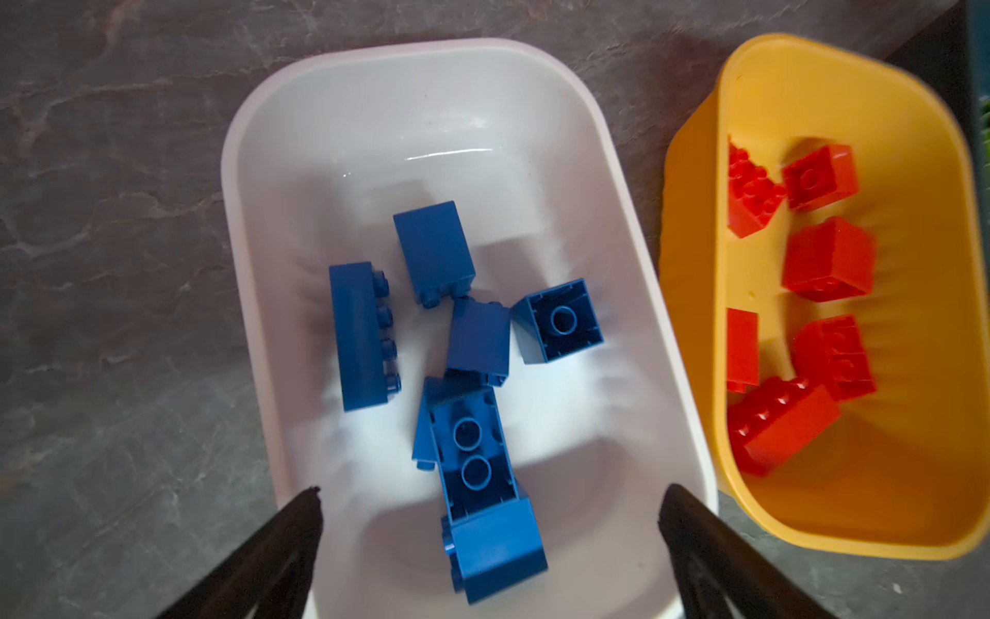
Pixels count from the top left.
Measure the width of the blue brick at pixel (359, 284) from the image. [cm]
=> 2.1 cm
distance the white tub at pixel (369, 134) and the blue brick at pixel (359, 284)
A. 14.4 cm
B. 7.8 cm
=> B.
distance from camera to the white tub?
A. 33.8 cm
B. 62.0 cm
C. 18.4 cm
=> C.
